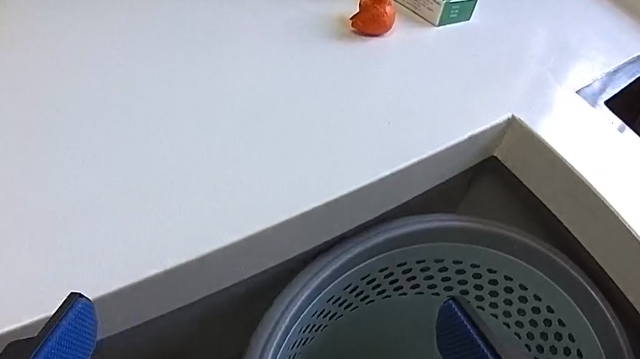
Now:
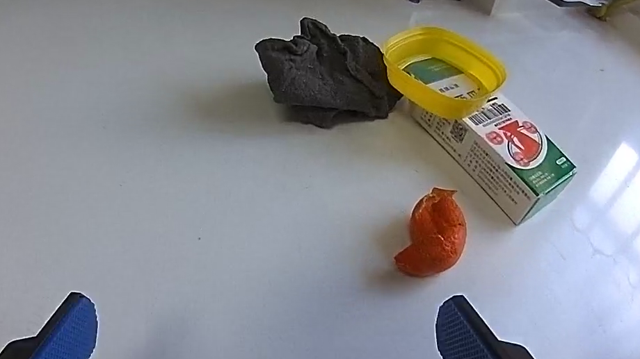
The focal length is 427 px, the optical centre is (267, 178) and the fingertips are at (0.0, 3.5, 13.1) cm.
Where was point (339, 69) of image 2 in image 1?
out of view
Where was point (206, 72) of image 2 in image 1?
out of view
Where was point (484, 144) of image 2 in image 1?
out of view
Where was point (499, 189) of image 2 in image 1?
[420, 5]
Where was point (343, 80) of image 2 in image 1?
out of view
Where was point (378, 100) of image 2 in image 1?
out of view
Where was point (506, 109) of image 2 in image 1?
out of view
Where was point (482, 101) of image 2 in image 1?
out of view
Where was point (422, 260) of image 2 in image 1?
[368, 23]
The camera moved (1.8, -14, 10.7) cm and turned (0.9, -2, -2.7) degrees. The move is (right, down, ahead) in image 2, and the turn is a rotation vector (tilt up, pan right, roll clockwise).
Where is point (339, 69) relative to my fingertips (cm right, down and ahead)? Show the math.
Same point in image 1: out of view, so can't triangulate
Estimated depth ~ 23.9 cm
Right of the camera ~ 4.2 cm
Down from the camera ~ -6.4 cm
From the fingertips = (right, down, depth) - fingertips = (4.2, -6.4, 23.9) - (0.0, 3.5, 13.1) = (4.2, -9.9, 10.8) cm
Between the fingers? no
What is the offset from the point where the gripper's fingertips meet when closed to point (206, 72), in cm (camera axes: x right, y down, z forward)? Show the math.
Same point in image 1: out of view, so can't triangulate
Estimated depth ~ 28.8 cm
Right of the camera ~ -4.2 cm
Down from the camera ~ -7.4 cm
From the fingertips = (right, down, depth) - fingertips = (-4.2, -7.4, 28.8) - (0.0, 3.5, 13.1) = (-4.2, -10.9, 15.7) cm
Between the fingers? no
